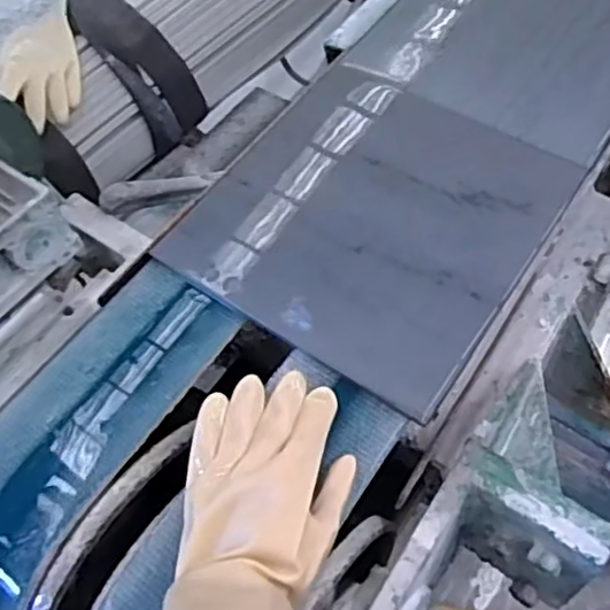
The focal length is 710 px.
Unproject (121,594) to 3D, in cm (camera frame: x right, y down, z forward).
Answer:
(-12.9, 20.5, 55.0)

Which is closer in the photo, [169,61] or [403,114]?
[403,114]

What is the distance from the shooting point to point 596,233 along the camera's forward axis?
78.4 centimetres

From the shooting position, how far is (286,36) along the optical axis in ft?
3.288

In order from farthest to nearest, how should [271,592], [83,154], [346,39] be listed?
[83,154], [346,39], [271,592]

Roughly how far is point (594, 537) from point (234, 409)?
29.0 cm

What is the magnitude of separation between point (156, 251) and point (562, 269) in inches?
17.13

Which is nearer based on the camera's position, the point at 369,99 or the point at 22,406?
the point at 22,406

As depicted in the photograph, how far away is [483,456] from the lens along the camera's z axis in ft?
1.923

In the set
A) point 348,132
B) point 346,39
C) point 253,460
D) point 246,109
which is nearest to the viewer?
point 253,460

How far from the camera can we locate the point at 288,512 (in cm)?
50.4

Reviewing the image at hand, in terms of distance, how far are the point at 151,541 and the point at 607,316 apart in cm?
66.6

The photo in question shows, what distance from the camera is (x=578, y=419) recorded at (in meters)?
0.929

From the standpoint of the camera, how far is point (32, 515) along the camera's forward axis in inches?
22.89

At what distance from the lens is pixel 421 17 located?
76.3cm

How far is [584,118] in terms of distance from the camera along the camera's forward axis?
2.231 feet

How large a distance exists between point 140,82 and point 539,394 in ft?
2.006

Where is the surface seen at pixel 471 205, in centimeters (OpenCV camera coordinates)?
(15.6, -9.4, 64.6)

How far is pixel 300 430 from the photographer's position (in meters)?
0.553

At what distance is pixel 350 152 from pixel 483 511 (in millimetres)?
350

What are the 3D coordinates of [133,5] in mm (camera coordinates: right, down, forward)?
(-221, -391, 912)

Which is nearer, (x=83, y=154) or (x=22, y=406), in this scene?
(x=22, y=406)

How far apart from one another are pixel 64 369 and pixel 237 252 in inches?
6.88
